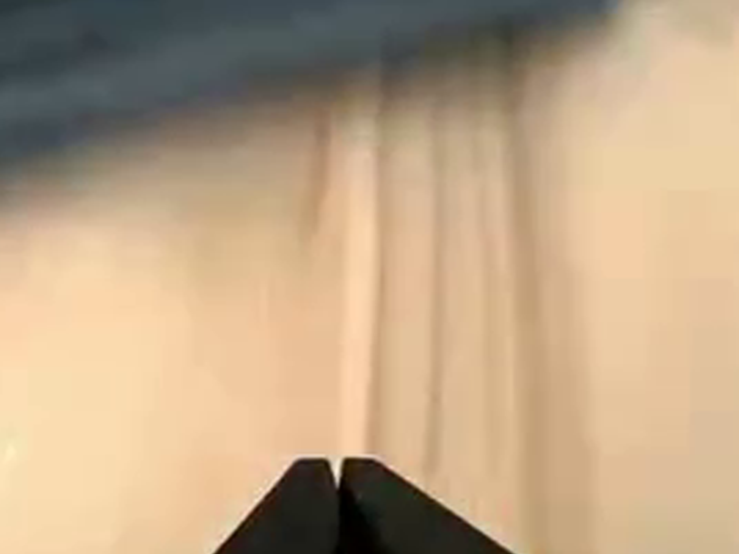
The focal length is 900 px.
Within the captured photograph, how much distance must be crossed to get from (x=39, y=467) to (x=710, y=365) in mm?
126

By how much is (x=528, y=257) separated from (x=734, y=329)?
4.1cm

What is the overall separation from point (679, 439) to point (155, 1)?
128mm

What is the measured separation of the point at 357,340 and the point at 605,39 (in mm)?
88

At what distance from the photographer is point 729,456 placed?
16.9 cm

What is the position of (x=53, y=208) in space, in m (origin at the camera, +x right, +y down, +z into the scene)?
(-0.063, -0.014, 0.173)

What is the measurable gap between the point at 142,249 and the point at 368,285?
45 mm

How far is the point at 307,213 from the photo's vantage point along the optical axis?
0.18 meters

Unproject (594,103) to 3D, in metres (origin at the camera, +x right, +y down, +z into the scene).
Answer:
(0.046, -0.036, 0.196)

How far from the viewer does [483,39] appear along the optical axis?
200 mm

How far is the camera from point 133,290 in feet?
0.55

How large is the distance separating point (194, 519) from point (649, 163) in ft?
0.38

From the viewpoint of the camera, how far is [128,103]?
17.6 centimetres

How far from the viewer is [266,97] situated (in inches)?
7.42

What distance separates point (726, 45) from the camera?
0.674 ft

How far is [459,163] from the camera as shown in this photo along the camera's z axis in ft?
0.61

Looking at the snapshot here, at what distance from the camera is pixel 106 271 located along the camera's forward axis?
0.17 metres

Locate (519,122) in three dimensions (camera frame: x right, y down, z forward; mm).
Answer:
(30, -31, 192)
